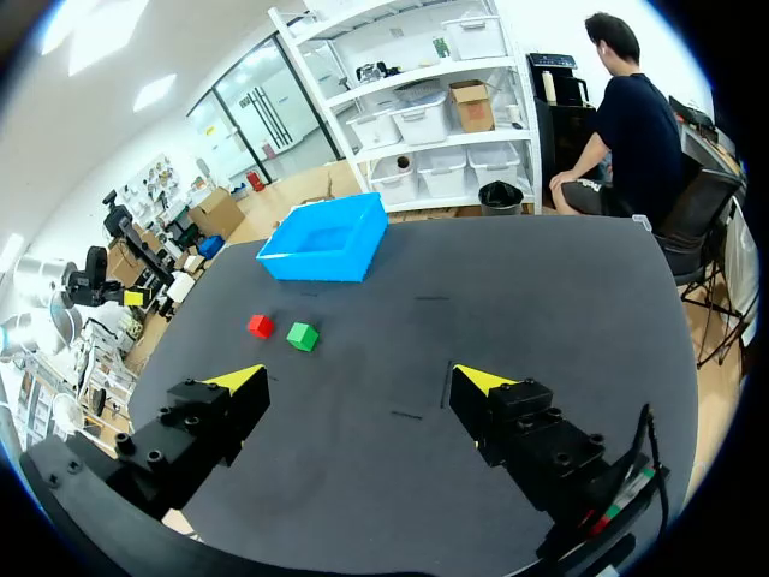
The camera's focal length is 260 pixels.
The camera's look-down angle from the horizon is 45 deg.
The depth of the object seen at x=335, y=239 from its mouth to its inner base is 2.8 in.
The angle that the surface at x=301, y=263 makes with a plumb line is 5 deg.
